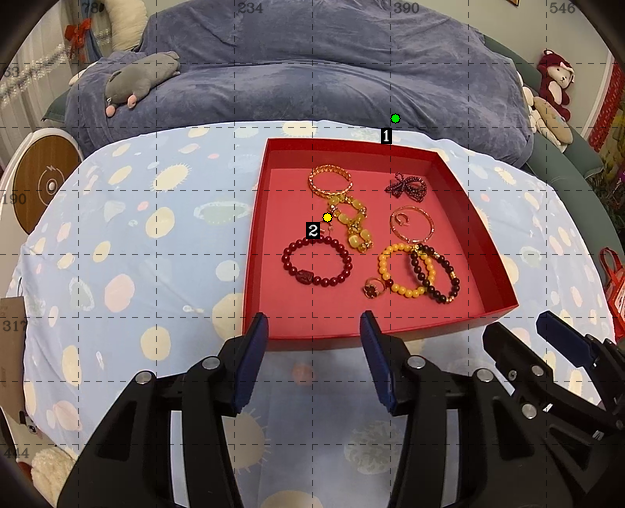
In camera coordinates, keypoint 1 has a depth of 735 millimeters.
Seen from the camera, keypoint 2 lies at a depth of 269 millimeters.
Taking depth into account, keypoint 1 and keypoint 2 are 704 millimeters apart.
